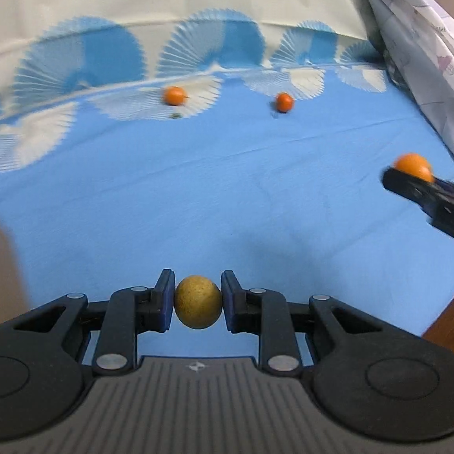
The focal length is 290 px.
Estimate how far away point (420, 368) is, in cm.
4.6
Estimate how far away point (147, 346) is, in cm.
28.4
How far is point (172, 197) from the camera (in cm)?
40.4
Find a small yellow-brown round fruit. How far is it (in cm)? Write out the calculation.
Pixel: (197, 295)
Edges: (198, 275), (198, 329)
Apparent span = 329 - 275 = 54 px
True span ~ 2.4 cm
Depth = focal length * true span / apparent span = 290 * 2.4 / 54 = 12.9 cm
